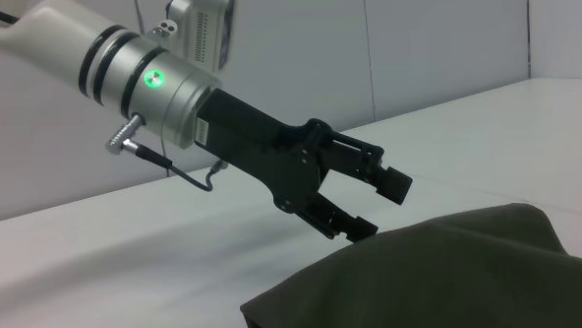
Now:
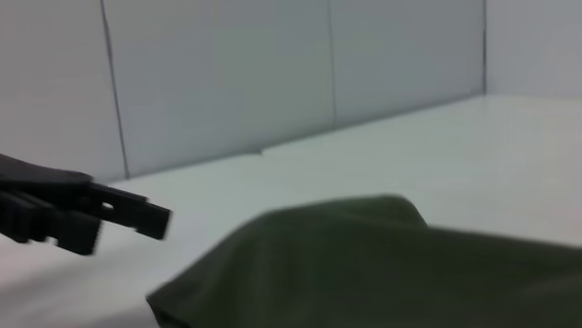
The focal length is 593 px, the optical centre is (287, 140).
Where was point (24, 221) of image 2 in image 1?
moved
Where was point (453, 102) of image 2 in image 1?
[497, 89]
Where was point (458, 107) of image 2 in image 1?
[502, 94]
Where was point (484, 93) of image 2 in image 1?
[529, 77]
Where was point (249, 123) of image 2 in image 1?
[286, 117]
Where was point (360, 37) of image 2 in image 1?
[398, 26]
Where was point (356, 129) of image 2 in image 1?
[395, 120]
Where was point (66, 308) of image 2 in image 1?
[107, 311]
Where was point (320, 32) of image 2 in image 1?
[357, 22]
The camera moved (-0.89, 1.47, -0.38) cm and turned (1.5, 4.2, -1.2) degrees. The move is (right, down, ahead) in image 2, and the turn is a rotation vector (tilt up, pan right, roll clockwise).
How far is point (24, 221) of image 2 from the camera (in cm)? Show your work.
In image 1: it moved, so can't triangulate
Depth ≈ 37.6 cm
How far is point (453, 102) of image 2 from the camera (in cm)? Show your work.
In image 1: (497, 89)
Lens distortion: small
Corrected for the turn = (497, 89) rotated by (-1.5, -4.2, 1.2) degrees = (450, 109)
Parallax in y = 109 − 102 = 7 px, too small to triangulate
Depth ≈ 122.1 cm
